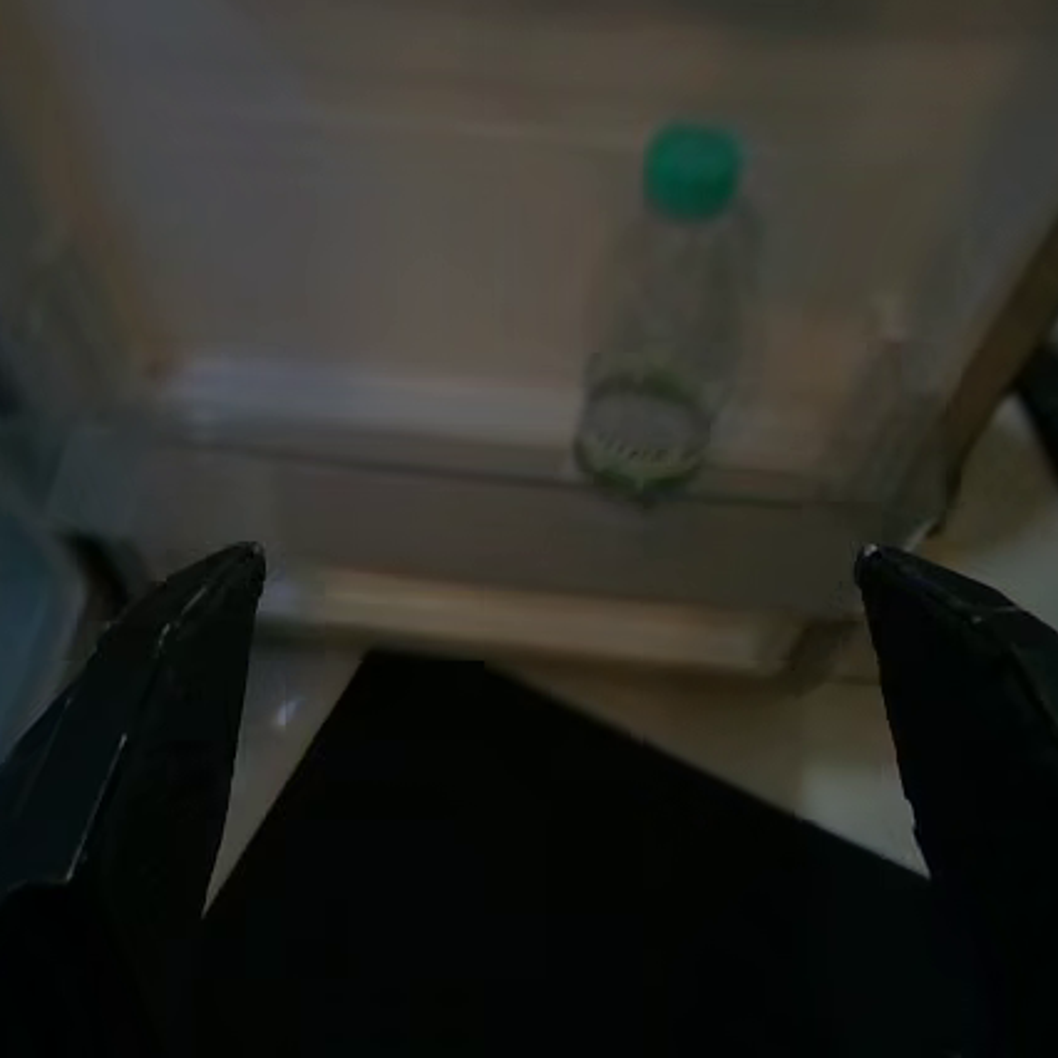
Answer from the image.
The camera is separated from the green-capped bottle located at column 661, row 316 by 14.6in.
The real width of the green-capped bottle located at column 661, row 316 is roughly 2.2in.
